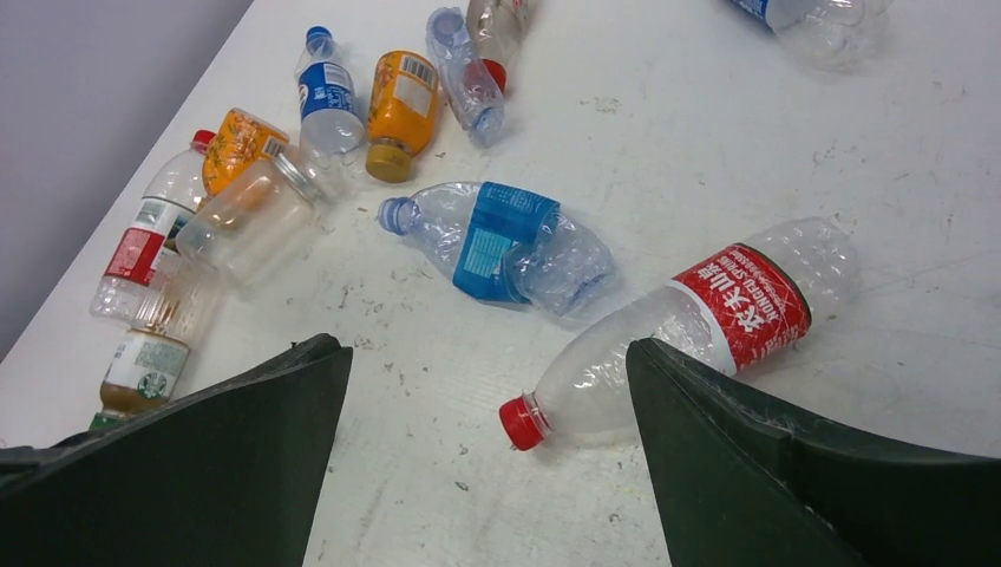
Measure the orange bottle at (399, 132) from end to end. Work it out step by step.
Real span: about 12.4 cm
Edge pixels: (391, 182), (412, 52)
Span in pixels = sqrt((412 - 391)^2 + (182 - 52)^2) = 132 px
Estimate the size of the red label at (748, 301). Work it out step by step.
Real span: about 6.5 cm
Edge pixels: (715, 254), (780, 347)
Span in pixels = sqrt((780 - 715)^2 + (347 - 254)^2) = 113 px
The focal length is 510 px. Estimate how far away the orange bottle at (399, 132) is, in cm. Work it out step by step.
Depth = focal length * real span / span in pixels = 510 * 12.4 / 132 = 47.9 cm
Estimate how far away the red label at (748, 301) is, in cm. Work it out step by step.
Depth = focal length * real span / span in pixels = 510 * 6.5 / 113 = 29.3 cm
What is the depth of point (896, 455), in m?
0.064
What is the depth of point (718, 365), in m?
0.288
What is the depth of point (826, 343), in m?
0.313
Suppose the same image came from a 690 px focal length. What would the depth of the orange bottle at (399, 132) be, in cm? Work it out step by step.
Depth = focal length * real span / span in pixels = 690 * 12.4 / 132 = 64.8 cm
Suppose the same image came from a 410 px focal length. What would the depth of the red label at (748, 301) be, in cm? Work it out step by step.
Depth = focal length * real span / span in pixels = 410 * 6.5 / 113 = 23.6 cm
